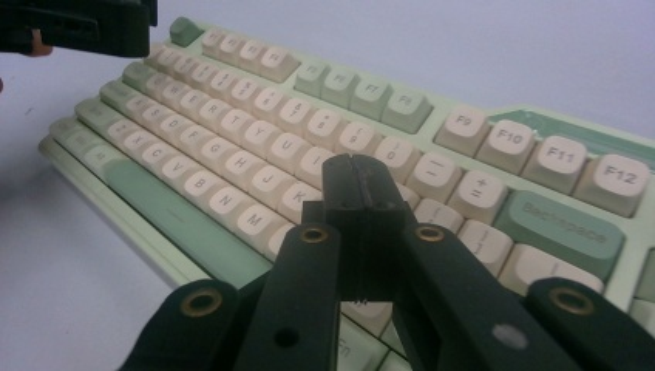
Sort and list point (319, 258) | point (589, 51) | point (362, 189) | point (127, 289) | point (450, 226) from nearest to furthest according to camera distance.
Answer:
point (319, 258) < point (362, 189) < point (450, 226) < point (127, 289) < point (589, 51)

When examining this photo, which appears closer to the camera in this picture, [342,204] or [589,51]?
[342,204]

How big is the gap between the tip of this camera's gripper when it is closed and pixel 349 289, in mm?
36

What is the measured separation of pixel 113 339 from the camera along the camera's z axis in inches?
5.92

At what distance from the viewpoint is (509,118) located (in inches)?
5.86

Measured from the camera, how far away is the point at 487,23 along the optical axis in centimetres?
24.4

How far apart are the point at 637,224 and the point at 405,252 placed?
9.9 centimetres

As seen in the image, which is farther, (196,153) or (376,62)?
(376,62)

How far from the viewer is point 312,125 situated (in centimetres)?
16.2

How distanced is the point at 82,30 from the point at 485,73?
0.231 metres

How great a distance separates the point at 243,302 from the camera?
0.060 metres

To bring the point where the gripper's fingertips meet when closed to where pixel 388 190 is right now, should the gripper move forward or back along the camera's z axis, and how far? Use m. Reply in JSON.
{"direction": "back", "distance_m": 0.024}

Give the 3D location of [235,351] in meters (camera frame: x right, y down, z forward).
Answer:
(-0.015, 0.027, 0.054)

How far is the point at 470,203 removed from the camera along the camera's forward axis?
0.412 feet

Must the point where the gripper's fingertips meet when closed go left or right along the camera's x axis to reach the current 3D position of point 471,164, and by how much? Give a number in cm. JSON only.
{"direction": "right", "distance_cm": 5.2}

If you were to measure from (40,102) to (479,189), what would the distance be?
340 millimetres

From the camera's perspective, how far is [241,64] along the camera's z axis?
20.6 centimetres

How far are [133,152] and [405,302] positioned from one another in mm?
167

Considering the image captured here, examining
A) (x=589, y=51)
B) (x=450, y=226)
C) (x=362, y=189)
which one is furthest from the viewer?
(x=589, y=51)

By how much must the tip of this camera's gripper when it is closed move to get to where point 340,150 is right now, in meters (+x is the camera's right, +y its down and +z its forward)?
(-0.003, -0.022, 0.043)

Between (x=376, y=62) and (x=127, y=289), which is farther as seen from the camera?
(x=376, y=62)

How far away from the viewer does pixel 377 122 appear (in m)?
0.162

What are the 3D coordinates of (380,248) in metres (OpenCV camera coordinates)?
(0.013, 0.015, 0.080)

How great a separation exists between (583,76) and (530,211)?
137mm

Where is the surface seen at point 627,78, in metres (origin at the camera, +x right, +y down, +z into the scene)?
(0.173, -0.062, 0.192)

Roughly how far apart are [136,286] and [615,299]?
19.3 centimetres

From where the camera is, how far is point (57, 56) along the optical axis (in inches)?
12.50
